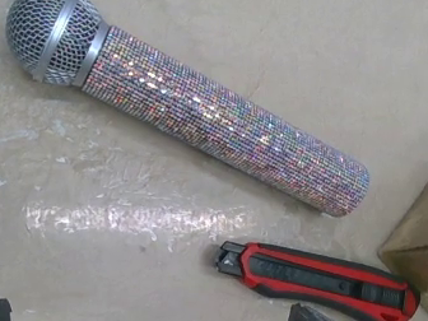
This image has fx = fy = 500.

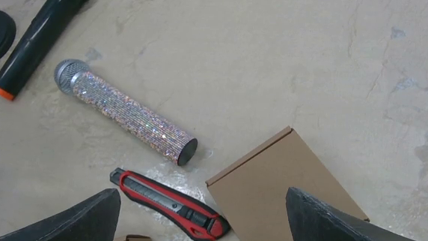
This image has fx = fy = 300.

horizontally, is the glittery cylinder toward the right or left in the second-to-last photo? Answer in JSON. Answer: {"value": "left"}
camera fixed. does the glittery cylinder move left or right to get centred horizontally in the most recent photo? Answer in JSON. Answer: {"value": "right"}
